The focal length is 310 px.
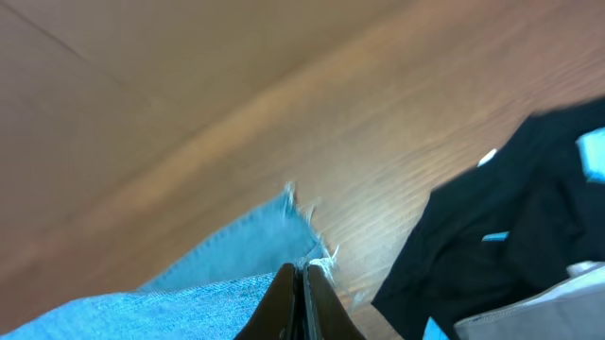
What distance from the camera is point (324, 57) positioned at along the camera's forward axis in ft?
1.841

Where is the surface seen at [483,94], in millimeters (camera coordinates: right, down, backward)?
(265, -107, -440)

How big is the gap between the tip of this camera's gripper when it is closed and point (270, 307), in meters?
0.031

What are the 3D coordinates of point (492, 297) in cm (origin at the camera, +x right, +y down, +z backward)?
(21.4, 14.4, -33.7)

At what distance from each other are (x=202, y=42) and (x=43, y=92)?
22.2 centimetres

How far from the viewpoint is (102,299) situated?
1.781 ft

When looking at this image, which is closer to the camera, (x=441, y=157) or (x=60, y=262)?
(x=441, y=157)

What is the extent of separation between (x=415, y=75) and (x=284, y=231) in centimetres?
32.4

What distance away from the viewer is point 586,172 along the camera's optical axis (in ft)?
1.161

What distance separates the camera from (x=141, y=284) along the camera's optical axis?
1.752ft

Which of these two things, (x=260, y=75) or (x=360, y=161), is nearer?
(x=360, y=161)

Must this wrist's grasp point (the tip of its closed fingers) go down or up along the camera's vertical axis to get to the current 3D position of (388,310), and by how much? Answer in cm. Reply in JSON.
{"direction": "down", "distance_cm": 13.6}

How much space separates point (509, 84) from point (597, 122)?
0.110m

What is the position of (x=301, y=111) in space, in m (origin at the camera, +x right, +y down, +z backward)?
(0.002, -0.100, -0.539)

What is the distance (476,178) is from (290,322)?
41.2cm

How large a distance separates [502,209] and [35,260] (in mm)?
870

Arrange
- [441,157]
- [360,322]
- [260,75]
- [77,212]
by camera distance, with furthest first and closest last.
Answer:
[77,212] → [260,75] → [441,157] → [360,322]

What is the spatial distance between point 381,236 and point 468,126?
20.0cm

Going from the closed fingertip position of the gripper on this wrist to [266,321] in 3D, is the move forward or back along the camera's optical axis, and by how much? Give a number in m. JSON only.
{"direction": "back", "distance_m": 0.035}

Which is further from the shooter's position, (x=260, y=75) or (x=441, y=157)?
(x=260, y=75)

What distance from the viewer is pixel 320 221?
1.511 feet

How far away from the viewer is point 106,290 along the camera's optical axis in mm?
556

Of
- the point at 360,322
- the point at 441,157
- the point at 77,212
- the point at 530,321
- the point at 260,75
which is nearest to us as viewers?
the point at 530,321

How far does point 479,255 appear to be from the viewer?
1.174 ft

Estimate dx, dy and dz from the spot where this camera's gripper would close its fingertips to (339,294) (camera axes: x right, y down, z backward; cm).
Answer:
(5.5, 13.7, -32.2)

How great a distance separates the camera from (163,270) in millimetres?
529

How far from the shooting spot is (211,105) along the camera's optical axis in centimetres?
56.1
